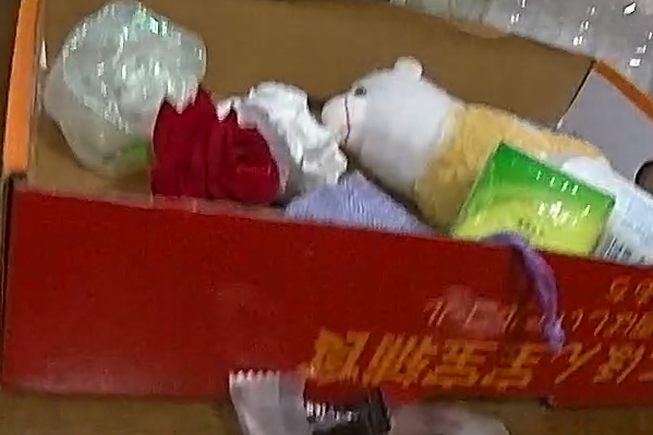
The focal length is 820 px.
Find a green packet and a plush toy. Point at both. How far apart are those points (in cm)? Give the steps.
Green packet: pixel (524, 194), depth ≈ 28.7 cm
Plush toy: pixel (397, 125), depth ≈ 35.6 cm
Gap across the image ≈ 5.4 cm
Depth gap = 35.6 - 28.7 = 6.9 cm
Total distance = sqrt(gap across the image^2 + depth gap^2) = sqrt(5.4^2 + 6.9^2) = 8.8 cm
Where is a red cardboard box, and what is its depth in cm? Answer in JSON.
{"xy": [124, 292], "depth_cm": 20.7}
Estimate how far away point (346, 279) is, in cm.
21.8
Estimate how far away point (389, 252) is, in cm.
21.5
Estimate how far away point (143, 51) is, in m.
0.304
